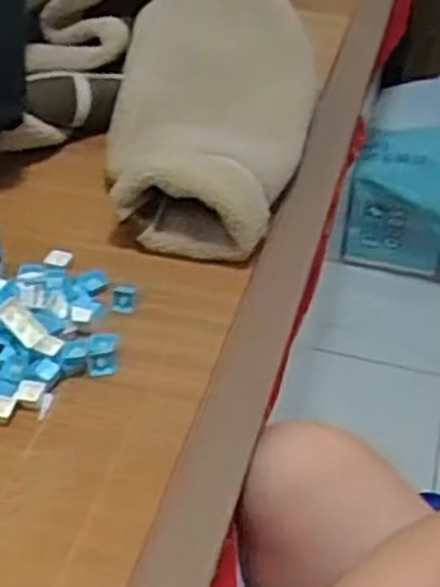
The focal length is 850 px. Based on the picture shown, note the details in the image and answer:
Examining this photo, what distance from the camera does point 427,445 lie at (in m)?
1.409

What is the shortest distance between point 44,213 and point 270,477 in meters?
0.344

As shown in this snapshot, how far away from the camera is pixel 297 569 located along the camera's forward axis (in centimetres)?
55.2

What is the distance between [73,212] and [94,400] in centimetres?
23.7

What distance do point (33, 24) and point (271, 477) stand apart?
1.906ft

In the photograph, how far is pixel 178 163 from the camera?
0.706 m

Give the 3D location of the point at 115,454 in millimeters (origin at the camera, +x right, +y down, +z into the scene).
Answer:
(-71, 109, 571)

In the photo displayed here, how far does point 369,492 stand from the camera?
0.574 meters

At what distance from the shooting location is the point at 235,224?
2.299 feet

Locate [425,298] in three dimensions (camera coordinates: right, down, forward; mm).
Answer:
(356, 8, 1456)

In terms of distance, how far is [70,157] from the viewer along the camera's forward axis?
84.8cm

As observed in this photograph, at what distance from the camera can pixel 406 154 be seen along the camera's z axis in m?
1.459

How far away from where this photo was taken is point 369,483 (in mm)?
579

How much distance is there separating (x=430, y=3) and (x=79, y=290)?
1023mm

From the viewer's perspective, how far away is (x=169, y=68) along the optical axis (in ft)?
2.888

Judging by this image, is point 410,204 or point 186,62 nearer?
point 186,62

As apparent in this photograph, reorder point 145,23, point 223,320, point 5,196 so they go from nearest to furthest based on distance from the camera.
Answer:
point 223,320
point 5,196
point 145,23

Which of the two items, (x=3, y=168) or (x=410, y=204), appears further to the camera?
(x=410, y=204)

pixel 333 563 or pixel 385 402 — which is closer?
pixel 333 563

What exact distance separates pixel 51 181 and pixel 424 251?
79.6cm

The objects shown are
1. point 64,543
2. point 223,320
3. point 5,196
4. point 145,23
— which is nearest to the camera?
point 64,543

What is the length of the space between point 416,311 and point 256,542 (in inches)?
37.48

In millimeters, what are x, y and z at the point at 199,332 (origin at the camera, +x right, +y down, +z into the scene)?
(-16, 31, 664)
